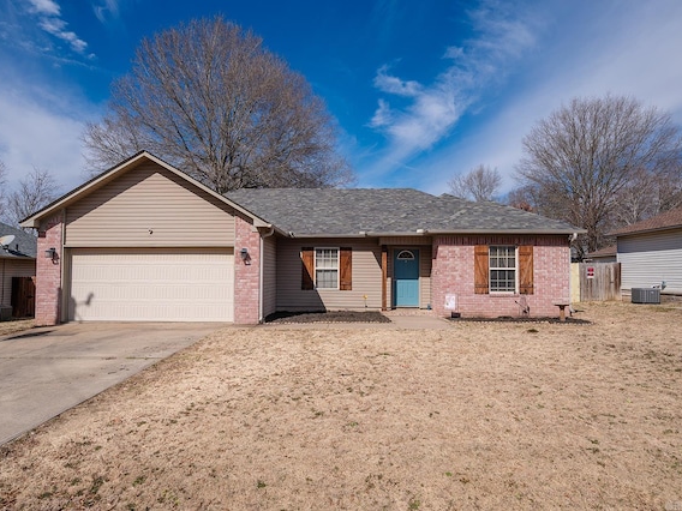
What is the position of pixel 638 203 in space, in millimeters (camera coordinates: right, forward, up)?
(21059, 28340, 3704)

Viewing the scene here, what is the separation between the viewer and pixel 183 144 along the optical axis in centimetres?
2451

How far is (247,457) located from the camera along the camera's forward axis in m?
3.37

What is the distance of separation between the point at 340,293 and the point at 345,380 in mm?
8203

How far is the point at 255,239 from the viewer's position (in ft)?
36.0

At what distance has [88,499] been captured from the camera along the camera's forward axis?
273 centimetres

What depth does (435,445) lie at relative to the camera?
364cm

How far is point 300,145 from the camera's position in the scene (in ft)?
87.1

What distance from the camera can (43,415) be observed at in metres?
4.23

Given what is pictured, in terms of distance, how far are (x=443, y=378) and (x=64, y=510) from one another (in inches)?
185

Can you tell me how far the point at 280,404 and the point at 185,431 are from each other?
1.14 m

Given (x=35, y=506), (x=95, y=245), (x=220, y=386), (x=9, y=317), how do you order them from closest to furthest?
(x=35, y=506) → (x=220, y=386) → (x=95, y=245) → (x=9, y=317)

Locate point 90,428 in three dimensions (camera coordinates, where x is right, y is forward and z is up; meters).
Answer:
(-2.57, 3.91, -1.78)

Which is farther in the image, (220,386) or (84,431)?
(220,386)

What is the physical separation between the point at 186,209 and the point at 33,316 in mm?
8730

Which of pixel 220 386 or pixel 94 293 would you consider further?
pixel 94 293

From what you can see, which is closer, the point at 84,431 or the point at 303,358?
the point at 84,431

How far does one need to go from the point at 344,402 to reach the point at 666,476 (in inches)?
118

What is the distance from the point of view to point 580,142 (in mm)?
28768

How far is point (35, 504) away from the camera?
2673mm

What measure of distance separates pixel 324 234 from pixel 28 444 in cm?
1040

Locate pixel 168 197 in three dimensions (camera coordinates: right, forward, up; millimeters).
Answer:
(-4980, 11090, 1679)

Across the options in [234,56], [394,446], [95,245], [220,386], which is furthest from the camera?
[234,56]
